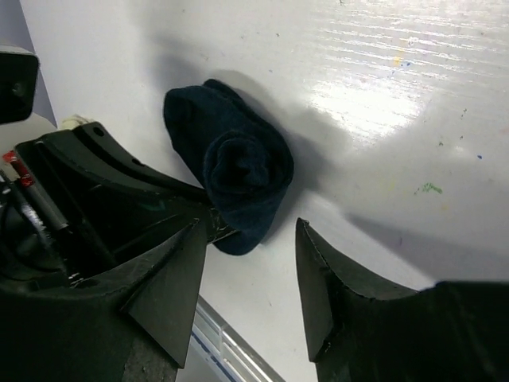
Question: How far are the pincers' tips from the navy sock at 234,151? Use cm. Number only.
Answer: 3.8

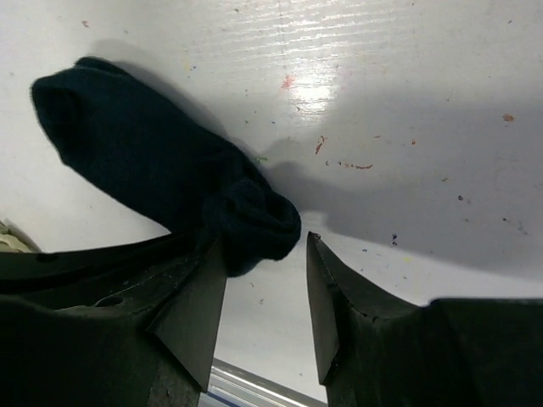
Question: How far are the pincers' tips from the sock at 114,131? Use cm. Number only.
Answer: 9.8

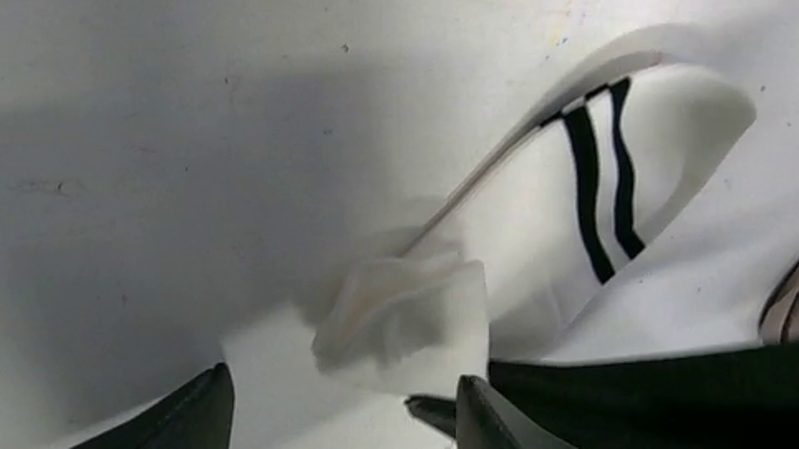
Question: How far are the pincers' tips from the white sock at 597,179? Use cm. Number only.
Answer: 9.4

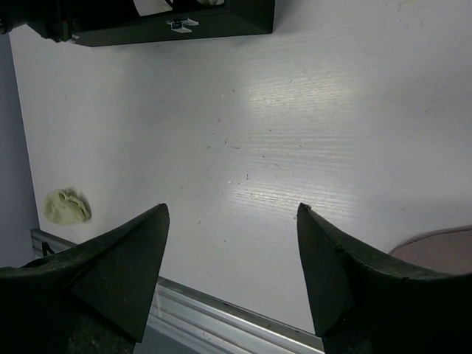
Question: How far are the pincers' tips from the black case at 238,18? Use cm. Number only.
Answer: 19.5

